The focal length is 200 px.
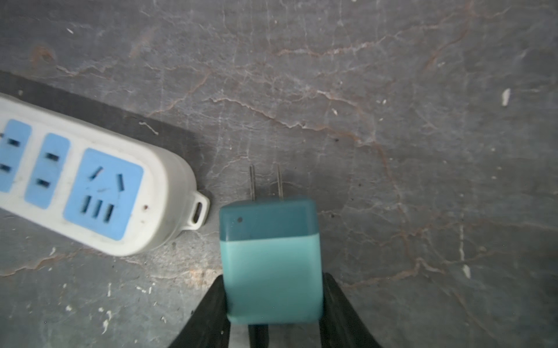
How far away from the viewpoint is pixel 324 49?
0.117m

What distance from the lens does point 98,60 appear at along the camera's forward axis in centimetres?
13.2

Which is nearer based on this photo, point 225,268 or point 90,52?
point 225,268

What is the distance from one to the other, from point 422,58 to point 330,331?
0.139 meters

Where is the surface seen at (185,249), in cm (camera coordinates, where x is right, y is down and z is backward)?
(-5.2, 4.3, -11.6)

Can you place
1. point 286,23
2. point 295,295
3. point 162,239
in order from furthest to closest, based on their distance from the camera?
1. point 286,23
2. point 162,239
3. point 295,295

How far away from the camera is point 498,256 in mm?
99

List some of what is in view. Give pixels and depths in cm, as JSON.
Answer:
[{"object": "strip", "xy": [91, 192], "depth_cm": 9.3}, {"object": "teal plug", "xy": [269, 250], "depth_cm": 7.5}]

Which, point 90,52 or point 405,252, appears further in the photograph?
point 90,52

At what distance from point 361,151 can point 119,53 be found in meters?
0.167

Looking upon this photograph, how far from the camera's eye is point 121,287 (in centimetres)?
11.7

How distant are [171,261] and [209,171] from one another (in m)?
0.054

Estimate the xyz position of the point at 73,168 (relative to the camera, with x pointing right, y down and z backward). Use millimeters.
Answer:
(-97, -2, -95)

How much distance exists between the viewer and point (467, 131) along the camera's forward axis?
0.347ft

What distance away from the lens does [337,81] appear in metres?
0.115

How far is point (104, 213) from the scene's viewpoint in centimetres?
9.1

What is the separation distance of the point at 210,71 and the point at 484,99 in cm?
15.8

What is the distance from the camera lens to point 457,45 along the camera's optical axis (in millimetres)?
110
